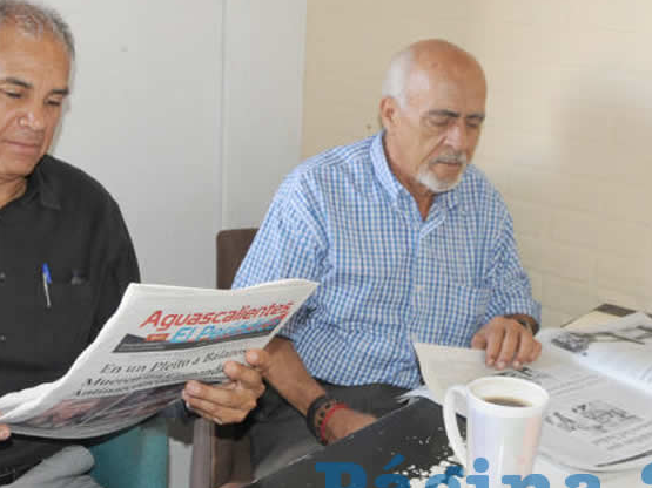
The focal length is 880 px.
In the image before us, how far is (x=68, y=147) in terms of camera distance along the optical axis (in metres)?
2.15

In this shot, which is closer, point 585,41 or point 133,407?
point 133,407

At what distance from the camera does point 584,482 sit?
1.28 metres

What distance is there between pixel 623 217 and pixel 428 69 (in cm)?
65

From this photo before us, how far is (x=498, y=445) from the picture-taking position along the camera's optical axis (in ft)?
3.67

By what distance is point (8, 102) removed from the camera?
1.53 m

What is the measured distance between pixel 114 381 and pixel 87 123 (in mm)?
1118

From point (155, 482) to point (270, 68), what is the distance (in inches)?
57.5

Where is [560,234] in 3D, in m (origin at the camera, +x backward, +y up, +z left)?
(-2.37, 0.03, -0.62)

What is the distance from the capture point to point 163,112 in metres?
2.35

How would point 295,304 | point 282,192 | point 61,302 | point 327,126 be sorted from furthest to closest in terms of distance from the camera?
1. point 327,126
2. point 282,192
3. point 61,302
4. point 295,304

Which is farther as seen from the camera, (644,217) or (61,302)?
(644,217)

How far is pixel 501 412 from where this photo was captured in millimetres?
1096

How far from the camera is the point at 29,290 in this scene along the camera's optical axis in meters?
1.59

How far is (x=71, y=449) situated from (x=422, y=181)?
99 centimetres

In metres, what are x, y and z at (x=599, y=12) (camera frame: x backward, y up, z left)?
(-2.22, 0.57, -0.67)

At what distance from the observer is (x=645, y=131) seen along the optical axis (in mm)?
2200

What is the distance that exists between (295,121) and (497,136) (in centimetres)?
67

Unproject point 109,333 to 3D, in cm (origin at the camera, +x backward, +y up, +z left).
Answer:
(-110, -11, 27)

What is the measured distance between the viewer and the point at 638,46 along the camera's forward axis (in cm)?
218

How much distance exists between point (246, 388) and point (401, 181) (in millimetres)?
786

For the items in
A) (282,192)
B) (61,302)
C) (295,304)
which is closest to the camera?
(295,304)

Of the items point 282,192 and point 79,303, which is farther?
point 282,192
